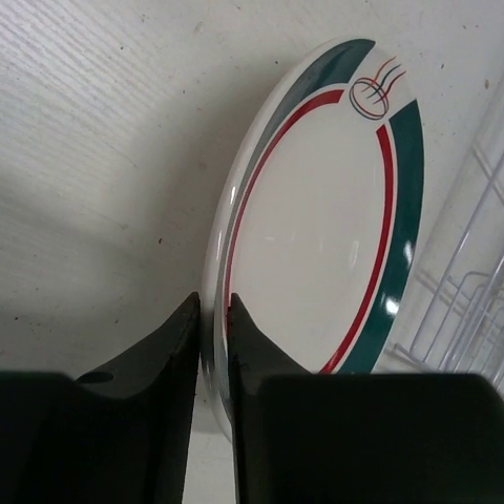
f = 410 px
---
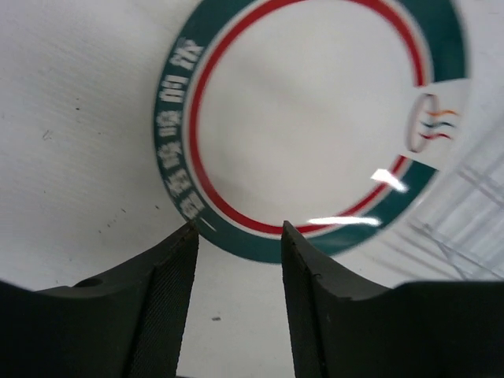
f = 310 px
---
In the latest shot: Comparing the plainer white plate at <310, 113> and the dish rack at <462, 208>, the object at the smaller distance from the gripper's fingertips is the plainer white plate.
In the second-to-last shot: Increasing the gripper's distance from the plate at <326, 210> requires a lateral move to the left.
